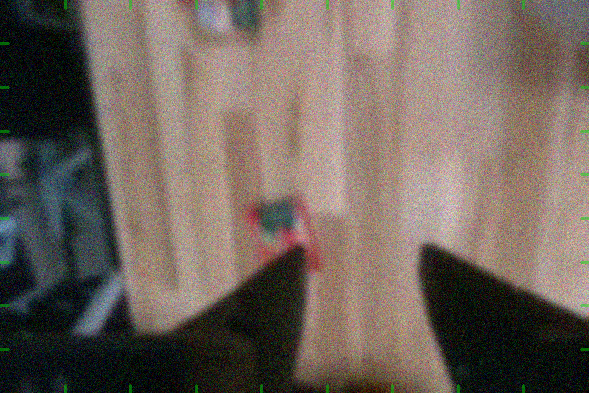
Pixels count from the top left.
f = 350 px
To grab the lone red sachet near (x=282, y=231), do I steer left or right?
That's left.
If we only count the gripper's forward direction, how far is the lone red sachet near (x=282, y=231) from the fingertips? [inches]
That'd be 9.0 inches.
